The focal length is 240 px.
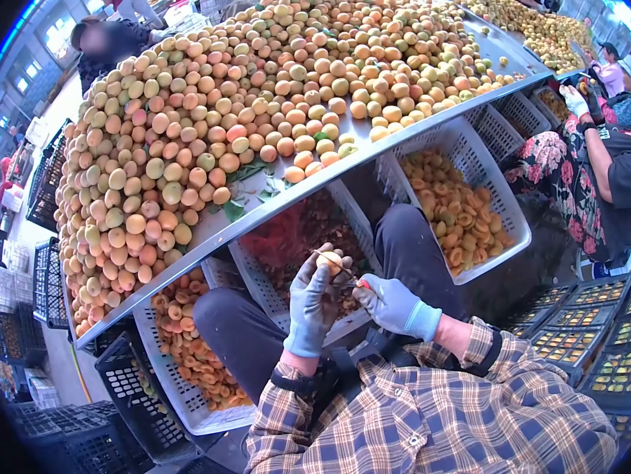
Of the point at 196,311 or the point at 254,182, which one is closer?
the point at 196,311

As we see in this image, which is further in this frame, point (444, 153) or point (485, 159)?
point (444, 153)

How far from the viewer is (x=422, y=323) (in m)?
0.299

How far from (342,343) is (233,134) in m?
0.760

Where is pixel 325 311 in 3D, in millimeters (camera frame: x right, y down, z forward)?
(14, 114, 362)

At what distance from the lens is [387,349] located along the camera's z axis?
400 millimetres

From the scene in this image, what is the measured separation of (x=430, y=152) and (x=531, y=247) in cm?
63.2

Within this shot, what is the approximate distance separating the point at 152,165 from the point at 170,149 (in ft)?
0.179

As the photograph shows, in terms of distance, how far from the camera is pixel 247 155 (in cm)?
53.4

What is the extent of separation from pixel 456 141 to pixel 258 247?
82.0 centimetres

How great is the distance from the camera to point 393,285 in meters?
0.331

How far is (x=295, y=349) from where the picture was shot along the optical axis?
33.5cm

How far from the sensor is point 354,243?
2.687 ft

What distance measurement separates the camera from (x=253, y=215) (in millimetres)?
451

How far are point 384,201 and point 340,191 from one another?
283 mm

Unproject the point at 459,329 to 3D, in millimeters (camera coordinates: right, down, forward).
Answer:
(210, 138, 292)

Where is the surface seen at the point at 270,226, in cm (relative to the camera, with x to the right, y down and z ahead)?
(-14.9, -3.3, 80.1)

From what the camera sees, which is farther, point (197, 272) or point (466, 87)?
point (197, 272)

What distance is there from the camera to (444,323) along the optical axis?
0.300 meters

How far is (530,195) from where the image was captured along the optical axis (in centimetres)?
83.5

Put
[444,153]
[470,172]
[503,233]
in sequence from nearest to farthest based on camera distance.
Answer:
[503,233] < [470,172] < [444,153]

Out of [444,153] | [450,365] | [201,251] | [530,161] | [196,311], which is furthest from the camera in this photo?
[444,153]

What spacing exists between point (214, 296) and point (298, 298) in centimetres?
16.8
